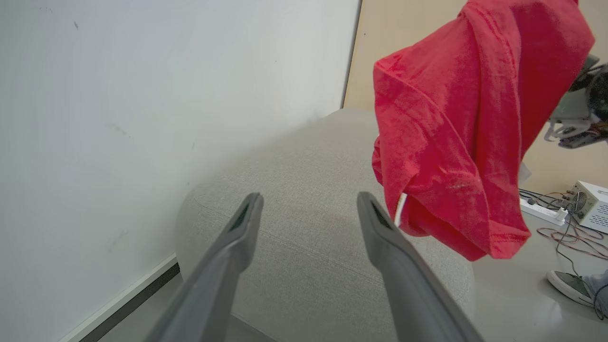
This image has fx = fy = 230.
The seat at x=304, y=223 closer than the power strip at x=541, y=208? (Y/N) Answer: Y
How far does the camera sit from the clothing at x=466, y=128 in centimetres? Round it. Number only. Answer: 16
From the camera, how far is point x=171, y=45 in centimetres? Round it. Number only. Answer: 47
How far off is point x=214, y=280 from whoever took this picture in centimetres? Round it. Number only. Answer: 7
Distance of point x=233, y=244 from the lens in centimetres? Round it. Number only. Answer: 8
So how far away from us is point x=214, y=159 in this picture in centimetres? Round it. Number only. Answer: 68
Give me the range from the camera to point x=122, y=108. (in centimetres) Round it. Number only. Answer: 42
